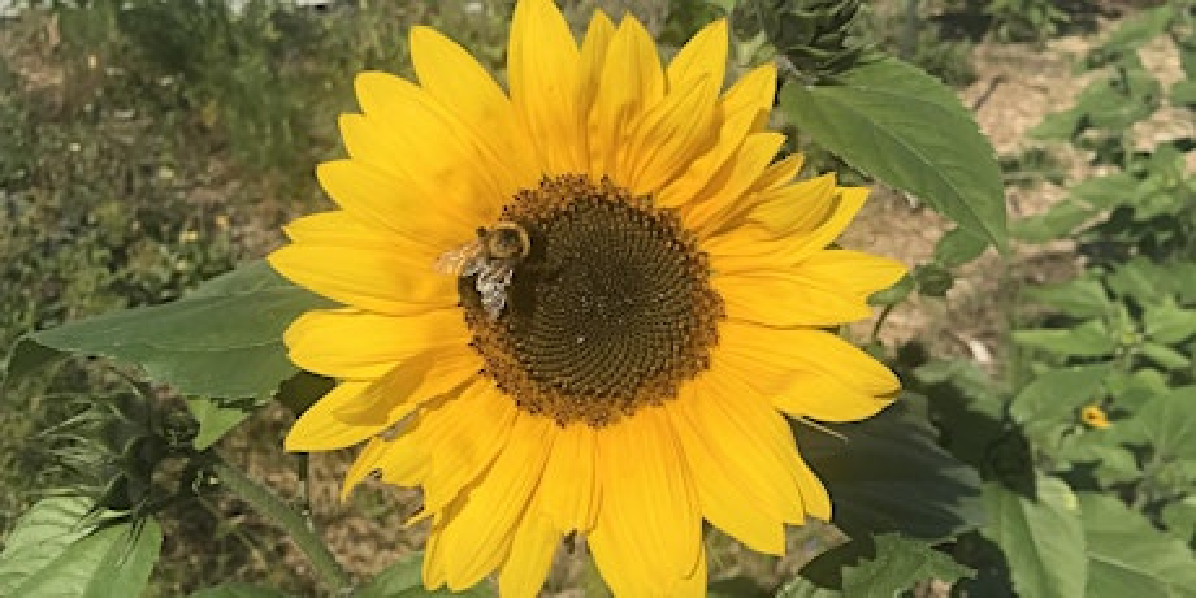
Query: How long is the yellow petal at pixel (370, 339) from one end to the other?
Result: About 3.8 cm, I think.
Query: For my lab report, what is the width of the flower disc florets?
Result: 5.3 cm, roughly.
Query: What's the grasp width for the yellow petal at pixel (370, 339)?
Result: Approximately 1.4 cm.
